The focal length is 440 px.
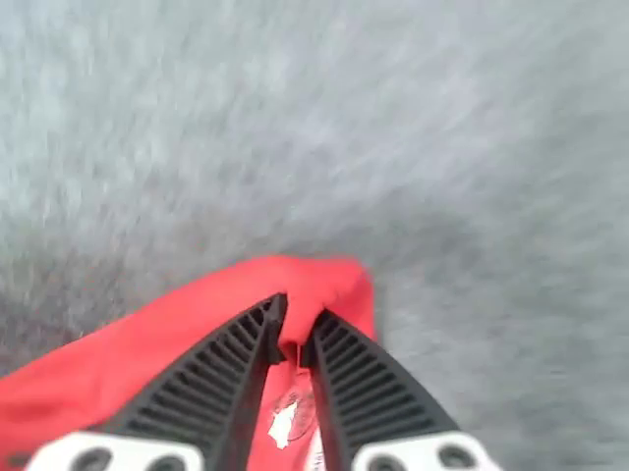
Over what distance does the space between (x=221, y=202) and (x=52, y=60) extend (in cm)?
11.7

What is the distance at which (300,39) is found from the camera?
0.769ft

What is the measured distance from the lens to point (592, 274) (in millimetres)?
232

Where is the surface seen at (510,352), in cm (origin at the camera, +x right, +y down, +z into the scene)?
(9.6, 6.0, 22.9)

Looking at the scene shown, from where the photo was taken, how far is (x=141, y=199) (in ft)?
0.76

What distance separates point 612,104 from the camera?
0.23 metres

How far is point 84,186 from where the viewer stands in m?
0.23

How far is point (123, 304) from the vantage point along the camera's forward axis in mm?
228

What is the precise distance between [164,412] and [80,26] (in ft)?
0.76

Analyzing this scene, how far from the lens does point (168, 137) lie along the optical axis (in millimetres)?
232

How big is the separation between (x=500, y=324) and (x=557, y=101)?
4.77 inches

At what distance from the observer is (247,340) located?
113 millimetres

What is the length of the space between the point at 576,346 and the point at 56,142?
0.29 m

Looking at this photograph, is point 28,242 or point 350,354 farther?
point 28,242

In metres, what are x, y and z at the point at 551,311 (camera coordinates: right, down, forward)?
(0.118, 0.039, 0.230)

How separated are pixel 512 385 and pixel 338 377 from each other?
0.16 m

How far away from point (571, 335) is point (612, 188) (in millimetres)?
80

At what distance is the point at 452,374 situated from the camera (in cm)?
22.8

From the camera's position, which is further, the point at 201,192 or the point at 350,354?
the point at 201,192

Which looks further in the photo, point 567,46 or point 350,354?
point 567,46

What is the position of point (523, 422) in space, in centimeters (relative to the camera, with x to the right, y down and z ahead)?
(10.2, 9.5, 22.7)
